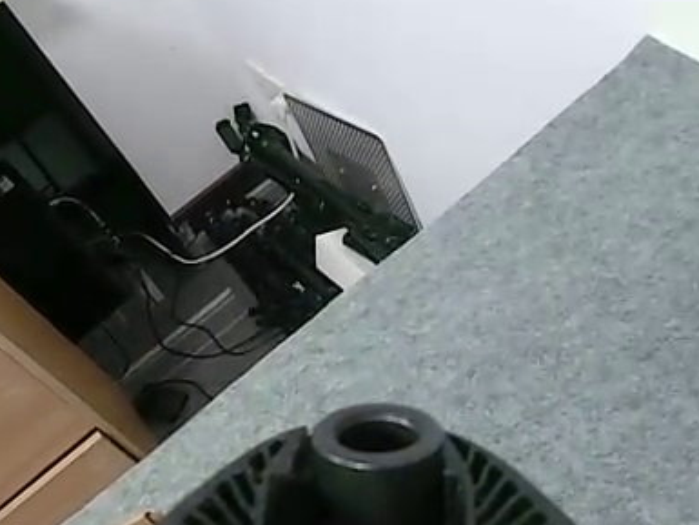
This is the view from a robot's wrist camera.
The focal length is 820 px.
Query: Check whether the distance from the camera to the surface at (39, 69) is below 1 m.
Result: No
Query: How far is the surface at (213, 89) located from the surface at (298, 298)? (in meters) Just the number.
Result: 0.41
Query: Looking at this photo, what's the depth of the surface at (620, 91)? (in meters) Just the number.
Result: 0.55
